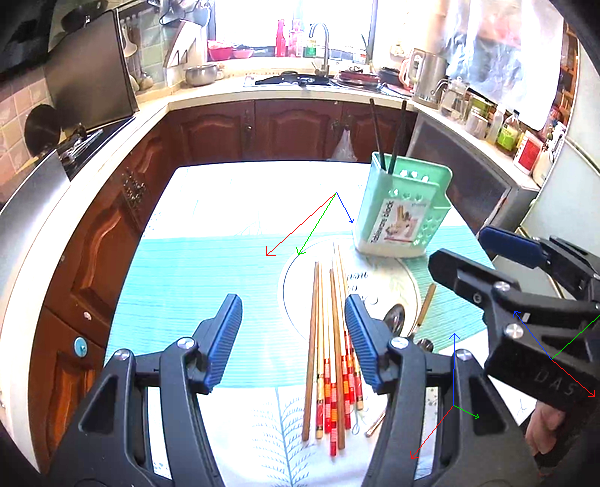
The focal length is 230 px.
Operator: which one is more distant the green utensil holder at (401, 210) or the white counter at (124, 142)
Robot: The white counter
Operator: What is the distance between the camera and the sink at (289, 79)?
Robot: 104.8 cm
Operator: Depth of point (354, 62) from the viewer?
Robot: 143.1 cm
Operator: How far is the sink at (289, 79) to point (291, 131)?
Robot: 35.3 cm
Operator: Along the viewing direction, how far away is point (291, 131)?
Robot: 101.0 cm
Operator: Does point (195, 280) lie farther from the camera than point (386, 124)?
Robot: No
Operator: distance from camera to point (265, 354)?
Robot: 26.5 cm
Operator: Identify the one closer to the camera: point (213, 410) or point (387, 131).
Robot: Point (213, 410)
